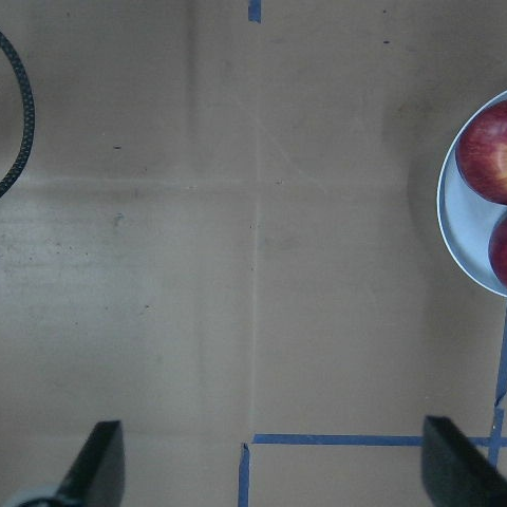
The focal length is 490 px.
Input: Which way should the end effector shift to line up with the plate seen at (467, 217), left or right?
Output: right
Input: Estimate the camera's range to the plate. Answer in centimeters.
Output: 40.7 centimetres
Input: How much up or down, in tool terms, separates the jaws' aim from the plate? Answer in centimeters.
Output: up 6.3 centimetres
